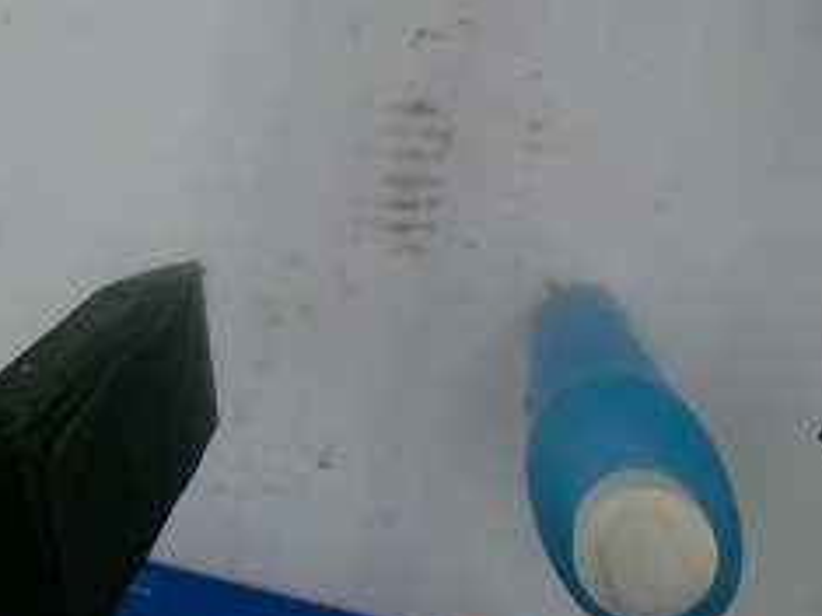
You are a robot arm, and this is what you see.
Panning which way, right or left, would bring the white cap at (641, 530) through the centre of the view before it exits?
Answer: right
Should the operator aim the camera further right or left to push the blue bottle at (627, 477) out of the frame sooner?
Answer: left
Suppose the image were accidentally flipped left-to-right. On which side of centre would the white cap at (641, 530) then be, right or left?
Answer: left
